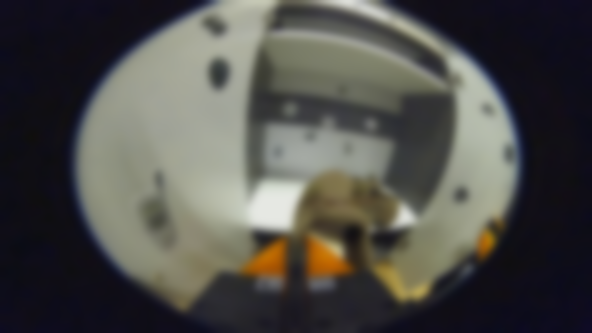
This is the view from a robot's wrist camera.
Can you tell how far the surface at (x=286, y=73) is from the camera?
Roughly 0.423 m.
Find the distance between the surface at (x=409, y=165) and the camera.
Roughly 0.437 m.
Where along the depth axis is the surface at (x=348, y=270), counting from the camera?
Roughly 0.075 m.
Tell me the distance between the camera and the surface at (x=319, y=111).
Roughly 0.489 m.
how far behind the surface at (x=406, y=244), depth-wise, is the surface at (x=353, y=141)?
Roughly 0.204 m.
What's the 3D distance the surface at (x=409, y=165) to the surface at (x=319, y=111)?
Roughly 0.410 m.
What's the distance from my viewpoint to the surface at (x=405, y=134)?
Roughly 0.461 m.
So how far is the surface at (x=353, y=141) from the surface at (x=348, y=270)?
Roughly 0.541 m.
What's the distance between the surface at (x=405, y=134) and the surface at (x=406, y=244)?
Roughly 0.470 m.
